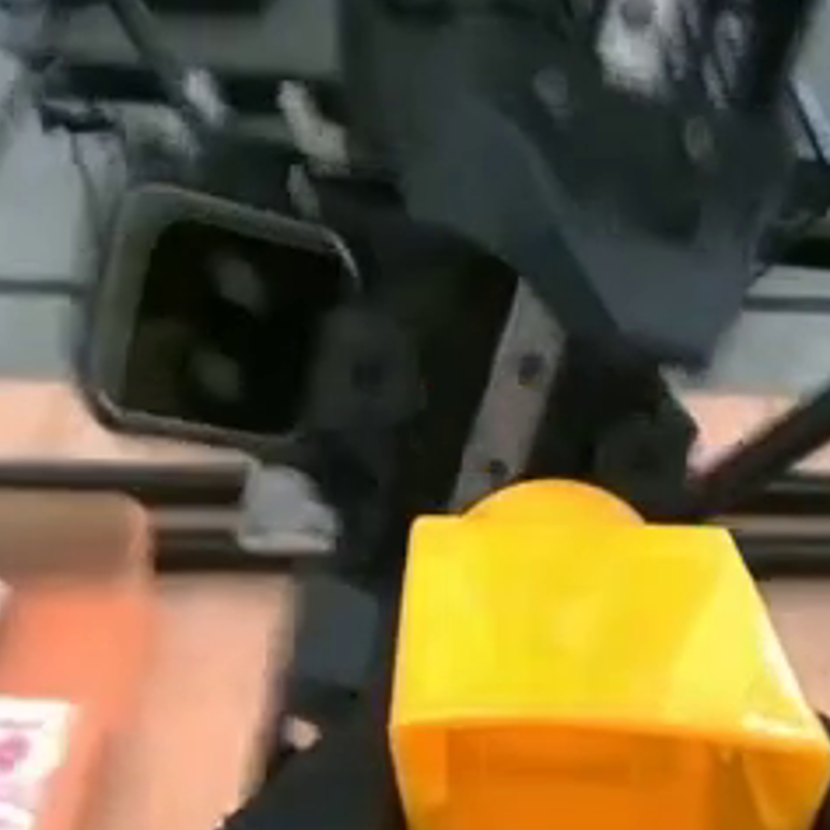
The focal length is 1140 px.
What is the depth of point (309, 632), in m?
0.205
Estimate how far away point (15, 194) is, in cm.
282.3
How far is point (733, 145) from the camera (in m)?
0.188
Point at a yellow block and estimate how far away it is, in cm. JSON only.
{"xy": [614, 754], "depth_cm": 8.3}
